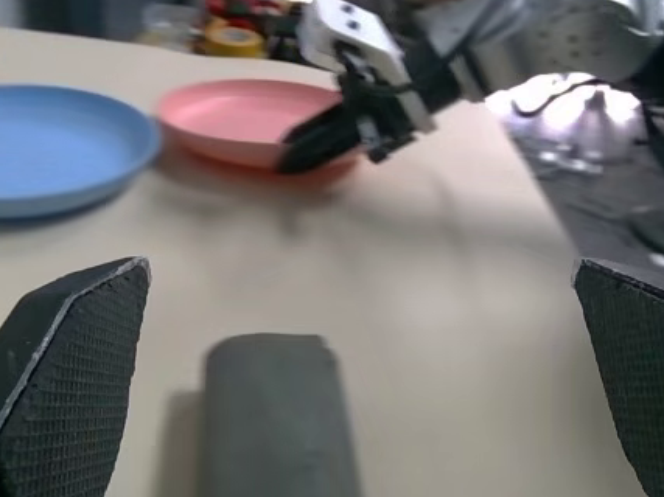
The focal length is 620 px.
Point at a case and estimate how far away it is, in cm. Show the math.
Location: (272, 472)
Edge pixels: (196, 464), (356, 464)
Apparent size = 356 - 196 = 160 px
True size ≈ 5.8 cm
Depth = focal length * true size / apparent size = 620 * 5.8 / 160 = 22.5 cm
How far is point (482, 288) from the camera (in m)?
0.39
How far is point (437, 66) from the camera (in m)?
0.40
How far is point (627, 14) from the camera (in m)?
0.35
